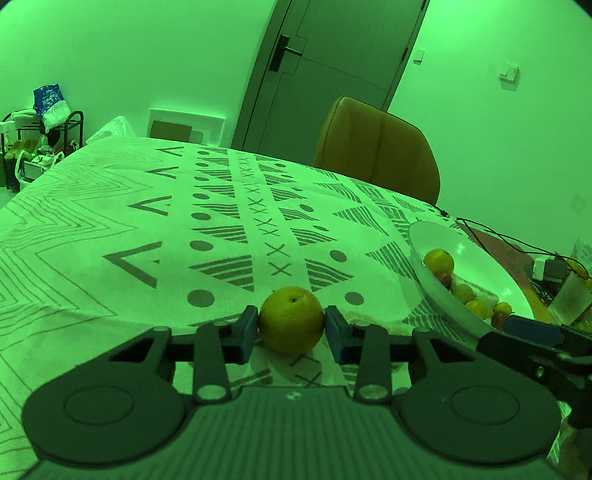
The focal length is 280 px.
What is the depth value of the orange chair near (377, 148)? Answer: 0.774 m
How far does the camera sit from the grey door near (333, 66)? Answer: 1.363 m
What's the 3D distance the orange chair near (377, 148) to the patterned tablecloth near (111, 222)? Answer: 0.760 m
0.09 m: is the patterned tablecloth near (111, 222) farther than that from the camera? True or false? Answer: true
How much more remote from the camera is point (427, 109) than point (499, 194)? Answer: 0.400 m
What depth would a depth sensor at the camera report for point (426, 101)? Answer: 1.239 m
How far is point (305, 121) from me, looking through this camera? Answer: 1.551 m
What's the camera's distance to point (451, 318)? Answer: 0.228 m
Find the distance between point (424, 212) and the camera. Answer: 0.509 m
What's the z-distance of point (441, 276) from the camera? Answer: 0.262 m
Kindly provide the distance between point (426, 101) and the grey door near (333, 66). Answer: 0.576 m
